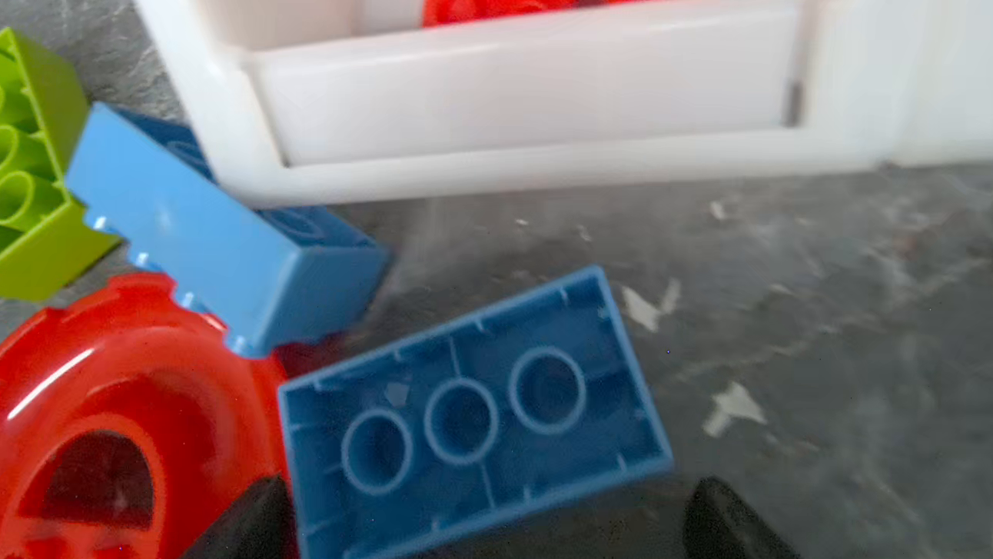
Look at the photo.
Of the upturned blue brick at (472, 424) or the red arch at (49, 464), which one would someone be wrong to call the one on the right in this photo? The red arch.
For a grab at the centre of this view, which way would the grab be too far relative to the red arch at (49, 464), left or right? Right.
